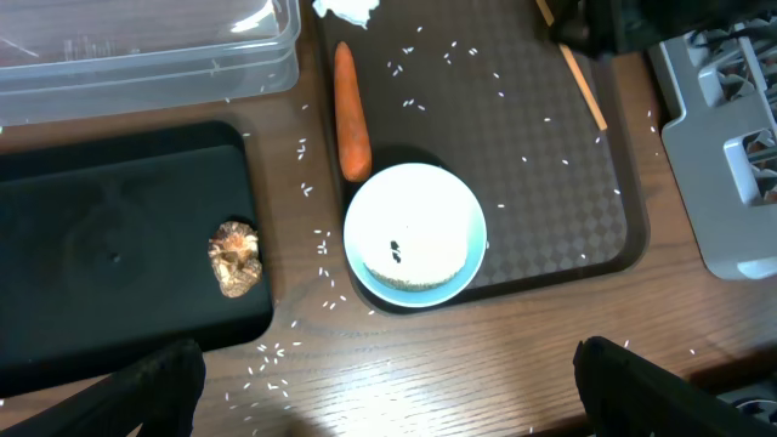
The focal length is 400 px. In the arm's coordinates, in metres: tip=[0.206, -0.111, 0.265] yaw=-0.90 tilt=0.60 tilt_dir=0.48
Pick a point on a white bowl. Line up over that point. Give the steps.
White bowl: pixel (414, 234)
Going straight down, the gripper lands at: (351, 295)
Gap right in the image ≈ 0.056 m
Gap up in the image ≈ 0.056 m
Image right, in the arm's axes = (cos(yaw), sin(yaw)) = (cos(-0.90), sin(-0.90)) = (0.622, -0.783)
Image up, in the arm's axes = (-sin(yaw), cos(yaw)) = (0.783, 0.622)
Move = gap right × image right + gap up × image up = 0.056 × (0.622, -0.783) + 0.056 × (0.783, 0.622) = (0.079, -0.009) m
New position = tip + move = (0.206, -0.111) + (0.079, -0.009) = (0.285, -0.120) m
Distance to move = √(0.079² + (-0.009)²) = 0.080 m
Lined up already (within 0.02 m)? 0.080 ≥ 0.02, so no
